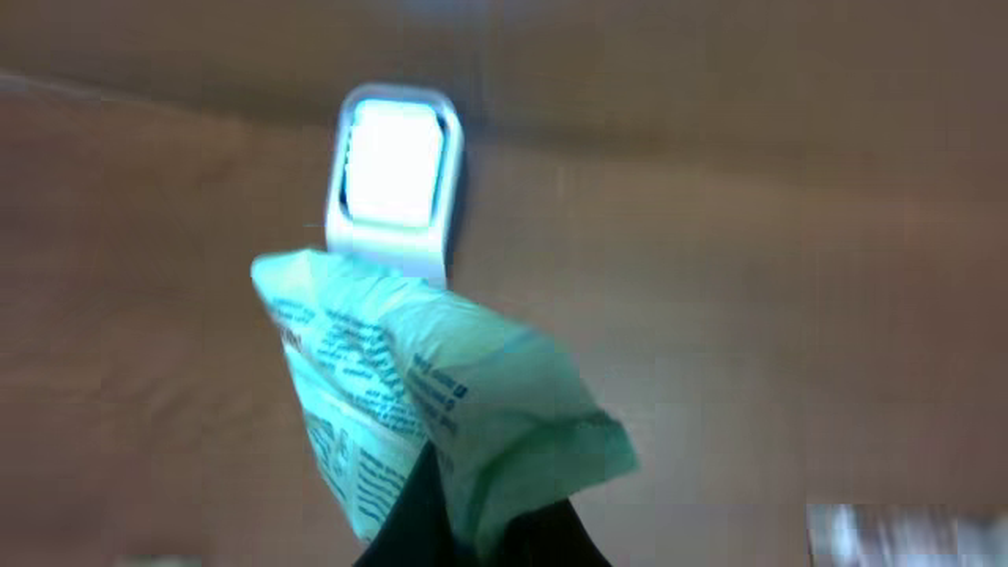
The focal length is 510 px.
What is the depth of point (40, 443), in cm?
38.5
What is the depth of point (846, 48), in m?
0.316
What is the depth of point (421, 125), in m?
0.363
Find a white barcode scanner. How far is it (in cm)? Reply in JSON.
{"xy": [396, 175], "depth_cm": 36.2}
